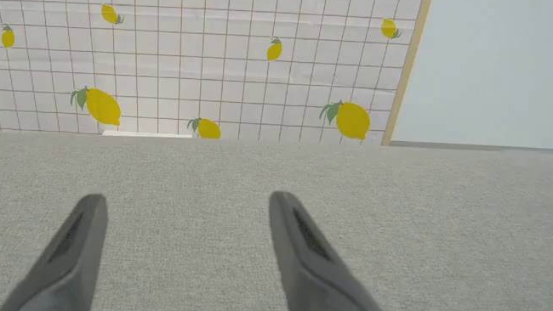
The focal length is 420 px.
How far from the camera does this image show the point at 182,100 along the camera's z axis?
3.163 ft

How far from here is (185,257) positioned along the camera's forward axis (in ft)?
0.914

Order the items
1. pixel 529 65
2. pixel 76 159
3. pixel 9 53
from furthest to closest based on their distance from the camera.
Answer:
pixel 529 65
pixel 9 53
pixel 76 159

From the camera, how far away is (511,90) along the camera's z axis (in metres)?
1.286

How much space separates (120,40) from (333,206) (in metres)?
0.709

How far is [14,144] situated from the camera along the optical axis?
408 mm

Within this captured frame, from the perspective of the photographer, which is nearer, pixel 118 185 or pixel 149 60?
pixel 118 185

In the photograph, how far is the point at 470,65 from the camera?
123.4 cm

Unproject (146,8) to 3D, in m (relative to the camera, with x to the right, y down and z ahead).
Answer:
(-0.273, -0.315, 0.859)

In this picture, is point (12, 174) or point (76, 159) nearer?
point (12, 174)

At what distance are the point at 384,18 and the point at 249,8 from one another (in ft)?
0.925

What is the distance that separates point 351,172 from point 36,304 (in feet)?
1.273

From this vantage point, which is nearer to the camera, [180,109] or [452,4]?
[180,109]

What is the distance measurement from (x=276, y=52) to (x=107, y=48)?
376mm

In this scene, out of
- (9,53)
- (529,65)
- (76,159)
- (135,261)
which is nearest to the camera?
(135,261)

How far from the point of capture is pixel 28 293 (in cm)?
6.7

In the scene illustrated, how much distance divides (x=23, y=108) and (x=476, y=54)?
1.162 meters

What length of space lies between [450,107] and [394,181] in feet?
3.071

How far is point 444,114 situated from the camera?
1.291 meters

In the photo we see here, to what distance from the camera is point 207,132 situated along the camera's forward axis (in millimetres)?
1003

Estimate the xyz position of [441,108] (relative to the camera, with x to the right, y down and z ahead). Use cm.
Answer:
(43.6, -12.8, 127.9)

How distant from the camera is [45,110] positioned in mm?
920

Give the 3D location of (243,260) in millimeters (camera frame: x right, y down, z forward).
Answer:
(-22, 72, 285)
